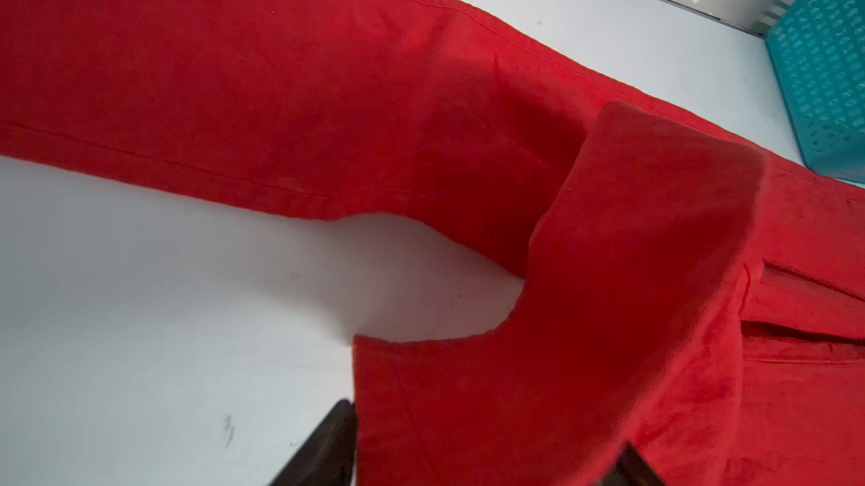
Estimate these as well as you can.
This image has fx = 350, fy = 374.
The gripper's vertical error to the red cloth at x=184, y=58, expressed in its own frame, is 2.8 inches up.
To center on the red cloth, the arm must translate left.
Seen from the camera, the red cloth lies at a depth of 8.2 inches.
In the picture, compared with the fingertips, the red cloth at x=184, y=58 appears higher.
